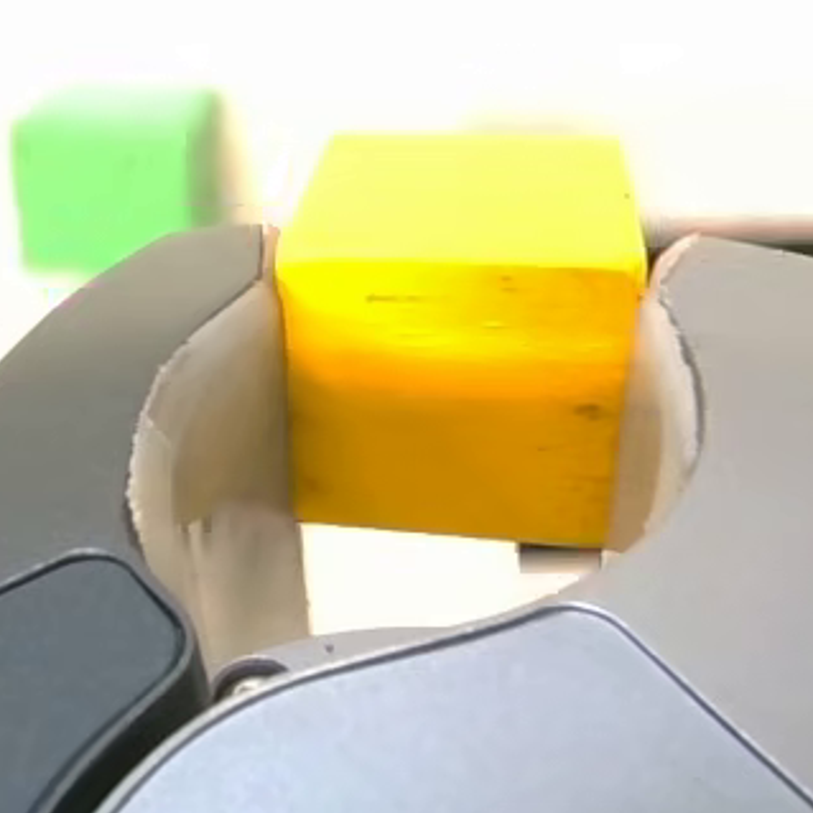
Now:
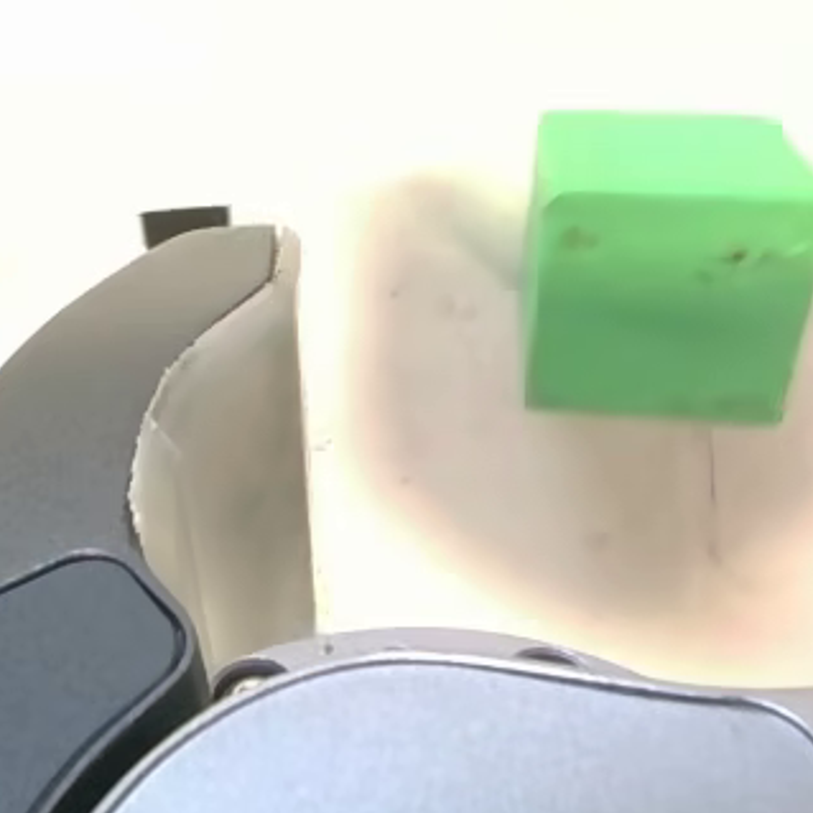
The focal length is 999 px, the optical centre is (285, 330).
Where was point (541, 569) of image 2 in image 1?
hidden
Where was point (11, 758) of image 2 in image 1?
on the gripper
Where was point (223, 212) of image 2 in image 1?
out of view
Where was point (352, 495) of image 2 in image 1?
out of view
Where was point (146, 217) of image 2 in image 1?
out of view
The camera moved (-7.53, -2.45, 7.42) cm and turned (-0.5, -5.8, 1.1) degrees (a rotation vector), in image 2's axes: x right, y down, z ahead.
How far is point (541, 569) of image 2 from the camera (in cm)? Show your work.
Match in image 1: hidden, so can't triangulate
Depth ≈ 21.4 cm
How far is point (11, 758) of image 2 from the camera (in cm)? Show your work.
Match in image 1: it moves with the camera, so can't triangulate
Depth ≈ 6.1 cm
